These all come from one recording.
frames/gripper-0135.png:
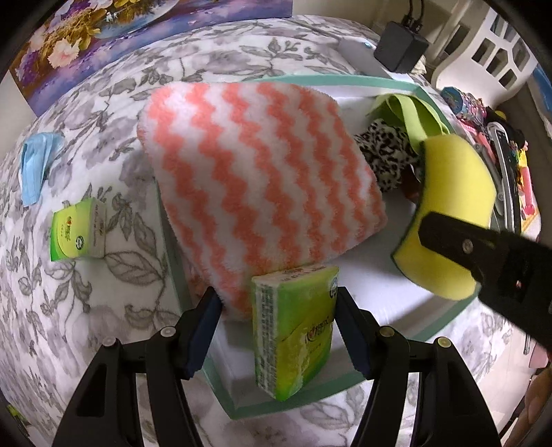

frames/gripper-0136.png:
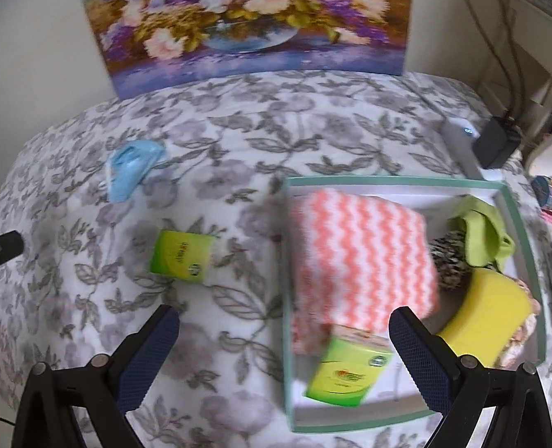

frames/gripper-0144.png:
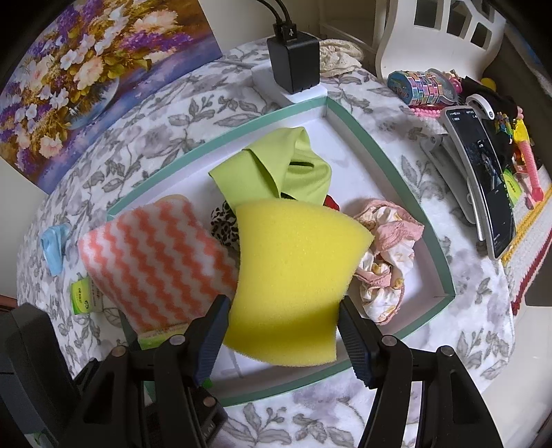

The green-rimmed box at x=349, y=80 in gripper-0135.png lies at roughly 157 millimetres from the camera.
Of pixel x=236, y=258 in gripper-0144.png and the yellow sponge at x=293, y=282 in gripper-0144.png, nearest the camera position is the yellow sponge at x=293, y=282 in gripper-0144.png.
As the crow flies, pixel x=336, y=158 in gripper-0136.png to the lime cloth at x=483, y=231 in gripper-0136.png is 186 millimetres.
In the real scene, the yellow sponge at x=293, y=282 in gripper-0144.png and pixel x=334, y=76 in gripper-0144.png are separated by 298 millimetres, point to point.
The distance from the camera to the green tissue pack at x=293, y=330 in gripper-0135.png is 82 millimetres.
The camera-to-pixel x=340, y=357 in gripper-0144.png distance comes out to 150 millimetres.
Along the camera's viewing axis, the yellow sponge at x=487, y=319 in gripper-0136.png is 138 millimetres out.
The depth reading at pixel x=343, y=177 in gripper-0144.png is 187 millimetres.
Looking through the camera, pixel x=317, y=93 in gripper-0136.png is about 358 millimetres away.
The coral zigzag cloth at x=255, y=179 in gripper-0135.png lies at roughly 89 millimetres from the camera.
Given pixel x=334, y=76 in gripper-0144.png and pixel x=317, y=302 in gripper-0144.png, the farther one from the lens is pixel x=334, y=76 in gripper-0144.png.
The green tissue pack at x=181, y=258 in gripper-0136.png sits 224 millimetres from the camera.
